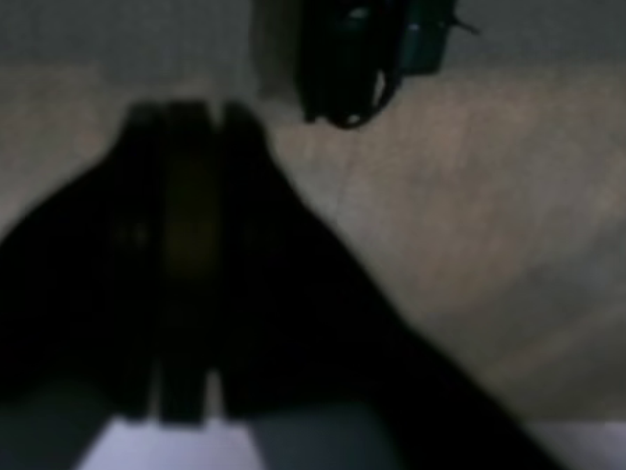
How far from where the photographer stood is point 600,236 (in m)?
1.070

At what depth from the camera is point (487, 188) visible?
98.1 centimetres

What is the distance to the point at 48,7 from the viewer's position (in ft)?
2.287

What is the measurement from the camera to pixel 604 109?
0.923 m

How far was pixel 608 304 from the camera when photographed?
1.177 metres

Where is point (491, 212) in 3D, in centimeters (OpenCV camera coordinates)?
(21.7, -3.0, 101.0)

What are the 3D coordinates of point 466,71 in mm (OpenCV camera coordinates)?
(159, -177, 850)

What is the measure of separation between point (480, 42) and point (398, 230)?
274 mm

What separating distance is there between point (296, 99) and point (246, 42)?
0.293ft

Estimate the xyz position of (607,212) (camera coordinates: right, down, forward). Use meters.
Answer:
(0.363, -0.031, 1.042)

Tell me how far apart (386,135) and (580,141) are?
0.231 metres

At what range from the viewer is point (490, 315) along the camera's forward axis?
1158 mm

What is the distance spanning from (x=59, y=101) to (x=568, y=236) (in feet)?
2.213

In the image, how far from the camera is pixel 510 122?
2.989 ft

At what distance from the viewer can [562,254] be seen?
3.561ft

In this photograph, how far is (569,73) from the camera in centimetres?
87.9

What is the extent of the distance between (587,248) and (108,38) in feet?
2.276
